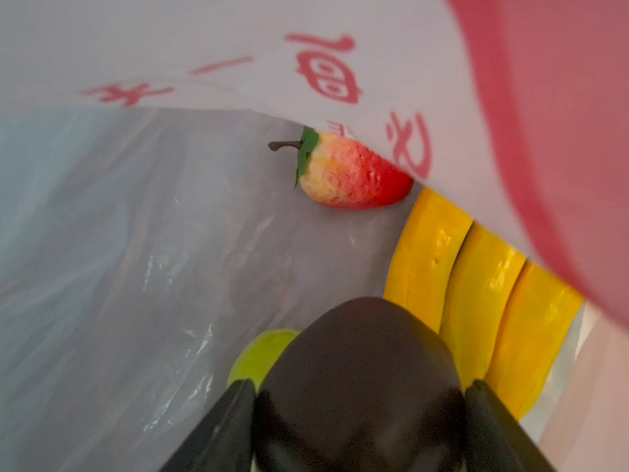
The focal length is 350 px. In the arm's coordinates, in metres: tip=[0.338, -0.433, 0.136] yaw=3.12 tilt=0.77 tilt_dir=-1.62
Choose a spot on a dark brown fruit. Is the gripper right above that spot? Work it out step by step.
Dark brown fruit: at (359, 421)
Where the gripper would land: (354, 405)
Error right in the image ≈ 0.001 m
Error up in the image ≈ 0.001 m
Image right, in the arm's axes = (cos(yaw), sin(yaw)) = (cos(3.12), sin(3.12)) = (-1.000, 0.022)
Image up, in the arm's axes = (-sin(yaw), cos(yaw)) = (-0.022, -1.000)
Move = error right * image right + error up * image up = 0.001 * (-1.000, 0.022) + 0.001 * (-0.022, -1.000) = (-0.001, -0.001) m
Target = tip + move = (0.338, -0.433) + (-0.001, -0.001) = (0.337, -0.434) m
Distance to move = sqrt((-0.001)^2 + (-0.001)^2) = 0.001 m
Lined up (within 0.02 m)? 0.001 < 0.02, so yes
